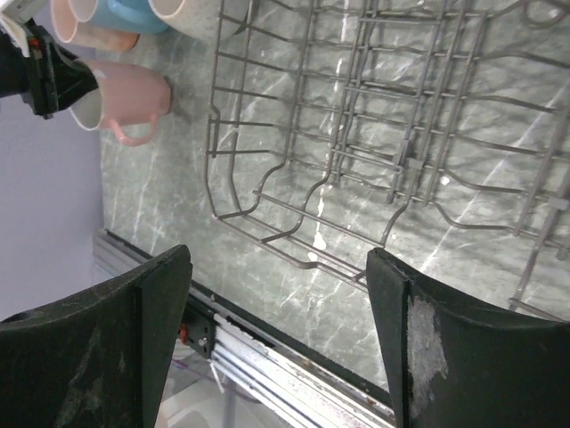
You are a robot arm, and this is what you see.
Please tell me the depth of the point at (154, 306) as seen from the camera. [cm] 11.1 cm.
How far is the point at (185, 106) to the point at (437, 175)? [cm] 35.0 cm.
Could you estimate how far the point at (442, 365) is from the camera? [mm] 76 mm.
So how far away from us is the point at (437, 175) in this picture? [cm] 29.5 cm.
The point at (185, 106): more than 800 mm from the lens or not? No.
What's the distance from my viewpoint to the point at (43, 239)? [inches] 25.9 in.
